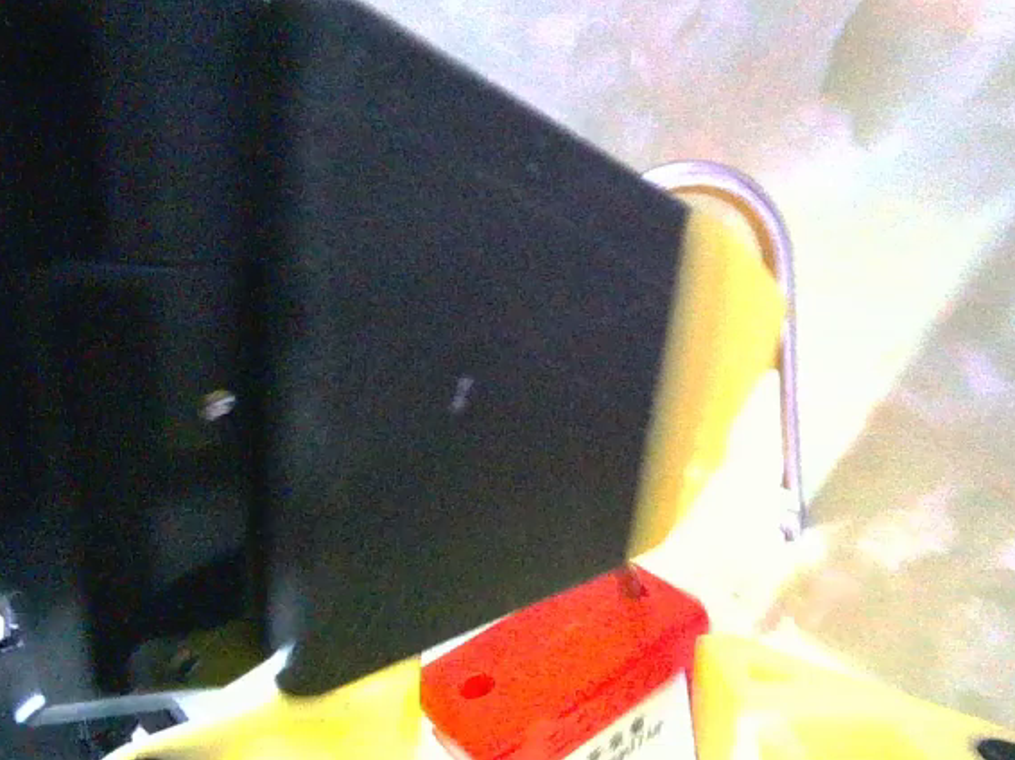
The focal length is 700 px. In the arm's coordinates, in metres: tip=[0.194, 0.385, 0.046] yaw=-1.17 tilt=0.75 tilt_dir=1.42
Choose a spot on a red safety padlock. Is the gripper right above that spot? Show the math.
Red safety padlock: pixel (560, 705)
Where the gripper would land: (568, 676)
Gap right in the image ≈ 0.007 m
Gap up in the image ≈ 0.004 m
Image right, in the arm's axes = (cos(yaw), sin(yaw)) = (cos(-1.17), sin(-1.17)) = (0.390, -0.921)
Image up, in the arm's axes = (-sin(yaw), cos(yaw)) = (0.921, 0.390)
Move = gap right · image right + gap up · image up = 0.007 · (0.390, -0.921) + 0.004 · (0.921, 0.390) = (0.006, -0.005) m
Target = tip + move = (0.194, 0.385) + (0.006, -0.005) = (0.200, 0.380) m
Length of the move = √(0.006² + (-0.005)²) = 0.008 m
Lined up (within 0.02 m)? 0.008 < 0.02, so yes
